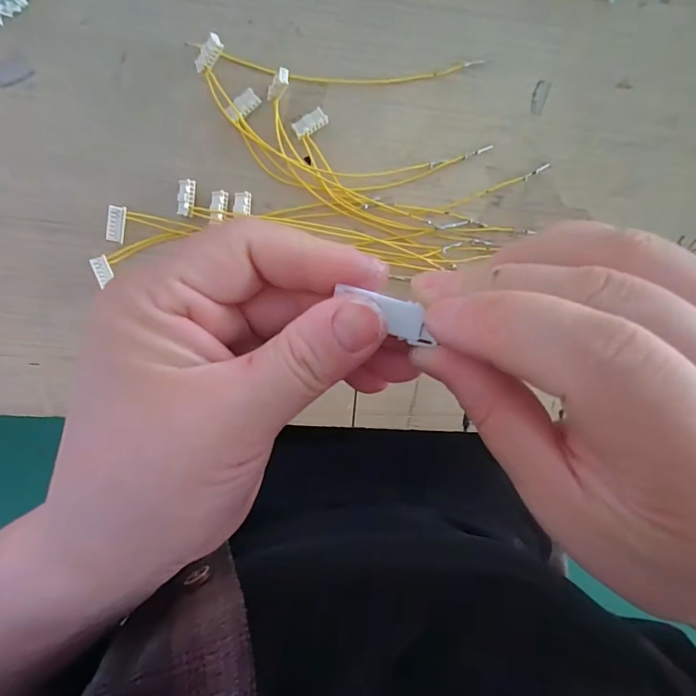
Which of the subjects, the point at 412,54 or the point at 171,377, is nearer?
the point at 171,377

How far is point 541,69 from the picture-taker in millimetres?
254

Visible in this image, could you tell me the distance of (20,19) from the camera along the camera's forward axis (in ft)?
0.76

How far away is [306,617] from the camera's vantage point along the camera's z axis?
0.17 metres

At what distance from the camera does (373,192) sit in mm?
254

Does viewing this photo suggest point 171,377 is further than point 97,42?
No

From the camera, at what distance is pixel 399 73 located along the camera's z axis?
0.816 feet

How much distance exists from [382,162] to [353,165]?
0.056 feet

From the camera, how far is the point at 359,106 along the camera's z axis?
0.817 ft

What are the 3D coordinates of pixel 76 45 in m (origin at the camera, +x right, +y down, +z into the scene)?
(-0.148, -0.165, 0.236)

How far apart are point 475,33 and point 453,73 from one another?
0.93 inches

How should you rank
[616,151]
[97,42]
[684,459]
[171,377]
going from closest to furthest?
[684,459] < [171,377] < [97,42] < [616,151]

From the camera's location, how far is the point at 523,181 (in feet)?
0.85

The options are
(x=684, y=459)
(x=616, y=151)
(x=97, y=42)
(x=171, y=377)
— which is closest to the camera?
(x=684, y=459)

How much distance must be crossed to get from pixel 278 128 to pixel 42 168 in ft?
0.45

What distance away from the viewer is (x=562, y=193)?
26.4cm

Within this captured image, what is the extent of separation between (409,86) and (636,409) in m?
0.24

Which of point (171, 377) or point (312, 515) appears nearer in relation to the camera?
point (171, 377)

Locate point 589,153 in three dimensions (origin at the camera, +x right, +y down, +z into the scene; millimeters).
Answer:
(147, -118, 263)

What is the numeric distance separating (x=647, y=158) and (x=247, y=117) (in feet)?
0.79

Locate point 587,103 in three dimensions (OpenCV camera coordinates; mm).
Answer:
(144, -147, 260)

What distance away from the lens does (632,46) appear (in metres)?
0.26
